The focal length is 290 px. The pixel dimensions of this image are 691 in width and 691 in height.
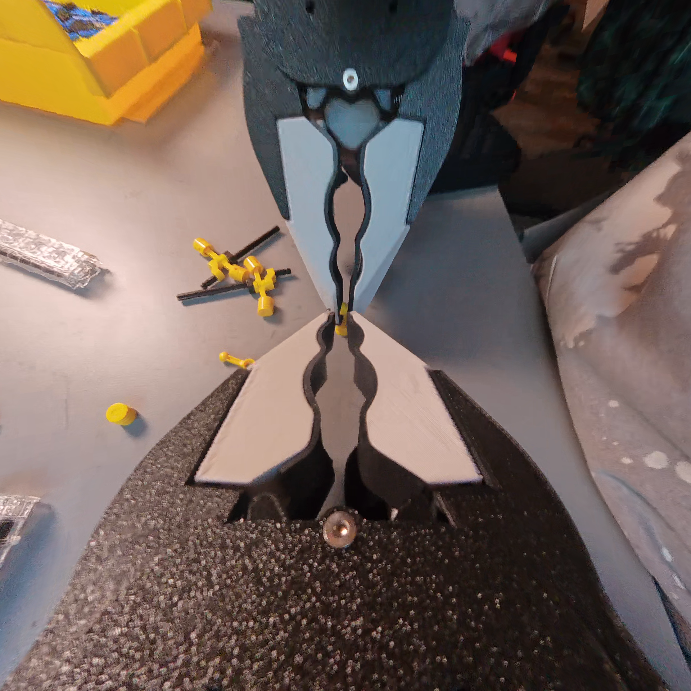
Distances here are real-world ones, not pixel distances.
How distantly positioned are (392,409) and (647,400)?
14.3 centimetres

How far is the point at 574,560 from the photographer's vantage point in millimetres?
52

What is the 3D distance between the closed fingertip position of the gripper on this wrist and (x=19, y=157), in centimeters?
30.1

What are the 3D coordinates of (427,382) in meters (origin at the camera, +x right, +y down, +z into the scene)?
(0.026, 0.012, 0.092)

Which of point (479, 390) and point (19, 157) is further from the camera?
point (19, 157)

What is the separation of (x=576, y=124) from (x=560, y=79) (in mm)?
584

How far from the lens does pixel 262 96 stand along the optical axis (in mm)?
122

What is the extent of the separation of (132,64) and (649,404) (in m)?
0.426

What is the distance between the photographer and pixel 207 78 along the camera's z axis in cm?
31.1

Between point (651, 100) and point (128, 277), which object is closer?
point (128, 277)

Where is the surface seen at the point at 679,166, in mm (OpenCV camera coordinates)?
(204, -110, 177)

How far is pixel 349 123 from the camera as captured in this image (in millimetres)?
142

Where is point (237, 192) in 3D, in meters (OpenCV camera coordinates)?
(-0.090, -0.127, 0.241)

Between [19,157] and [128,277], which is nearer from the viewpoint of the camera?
[128,277]

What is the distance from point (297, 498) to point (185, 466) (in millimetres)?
95

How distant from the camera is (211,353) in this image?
176 millimetres

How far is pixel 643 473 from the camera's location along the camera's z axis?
13.8 centimetres

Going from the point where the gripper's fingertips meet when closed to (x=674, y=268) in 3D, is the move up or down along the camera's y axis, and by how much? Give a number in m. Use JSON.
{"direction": "up", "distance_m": 0.025}

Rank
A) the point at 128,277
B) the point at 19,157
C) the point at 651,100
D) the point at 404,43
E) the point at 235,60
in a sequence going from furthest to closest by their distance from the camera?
the point at 651,100, the point at 235,60, the point at 19,157, the point at 128,277, the point at 404,43

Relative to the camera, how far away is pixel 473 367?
0.630 ft

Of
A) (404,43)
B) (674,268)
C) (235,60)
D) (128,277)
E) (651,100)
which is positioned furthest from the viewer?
(651,100)

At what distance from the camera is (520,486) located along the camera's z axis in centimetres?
6.3

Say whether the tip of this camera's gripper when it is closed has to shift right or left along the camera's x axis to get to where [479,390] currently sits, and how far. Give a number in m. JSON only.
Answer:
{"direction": "right", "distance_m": 0.085}

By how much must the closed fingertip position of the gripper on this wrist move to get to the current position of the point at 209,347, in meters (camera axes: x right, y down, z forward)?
(-0.084, 0.016, 0.025)

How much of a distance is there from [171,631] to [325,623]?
2.1cm

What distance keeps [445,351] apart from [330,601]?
0.170 m

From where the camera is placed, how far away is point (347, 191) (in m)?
0.256
